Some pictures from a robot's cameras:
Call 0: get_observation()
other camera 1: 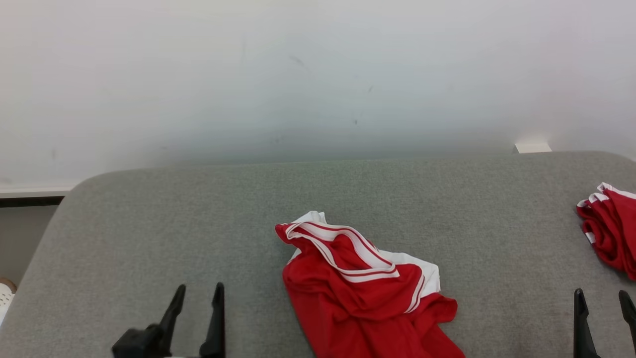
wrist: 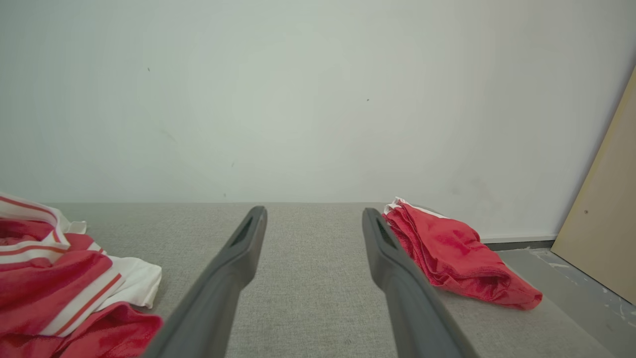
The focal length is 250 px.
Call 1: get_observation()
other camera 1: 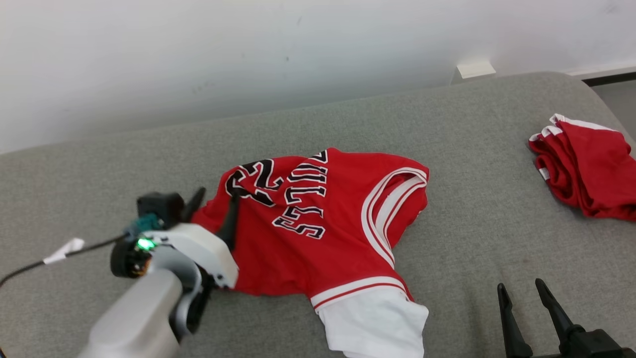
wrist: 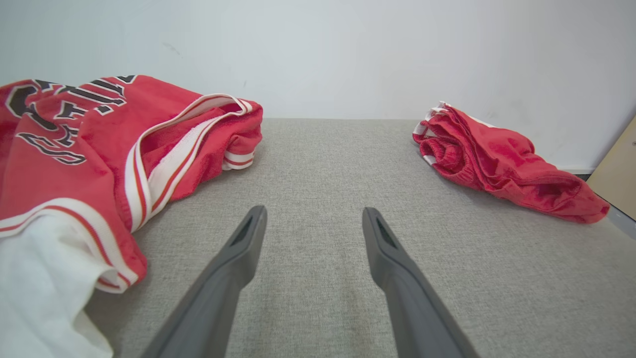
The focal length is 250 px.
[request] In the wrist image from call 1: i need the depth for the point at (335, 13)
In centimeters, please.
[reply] It's roughly 54.9 cm from the lens.
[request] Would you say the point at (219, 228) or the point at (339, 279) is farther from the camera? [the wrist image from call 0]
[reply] The point at (219, 228) is the farther one.
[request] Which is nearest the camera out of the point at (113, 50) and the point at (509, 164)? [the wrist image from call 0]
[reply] the point at (113, 50)
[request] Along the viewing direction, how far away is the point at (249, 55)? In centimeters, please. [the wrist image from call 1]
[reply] It's roughly 58.7 cm from the lens.
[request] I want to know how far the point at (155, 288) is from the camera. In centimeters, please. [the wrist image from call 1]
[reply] Maybe 15.4 cm.
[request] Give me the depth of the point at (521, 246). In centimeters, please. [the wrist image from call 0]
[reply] About 92.8 cm.
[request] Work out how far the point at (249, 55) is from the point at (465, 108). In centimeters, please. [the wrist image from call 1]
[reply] Around 61.3 cm, point to point.
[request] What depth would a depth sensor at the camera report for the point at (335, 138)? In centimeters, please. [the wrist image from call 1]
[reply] About 34.0 cm from the camera.
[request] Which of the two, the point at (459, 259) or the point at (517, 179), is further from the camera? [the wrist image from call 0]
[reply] It would be the point at (517, 179).
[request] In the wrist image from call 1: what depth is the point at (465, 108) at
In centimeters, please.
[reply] It's 70.1 cm away.
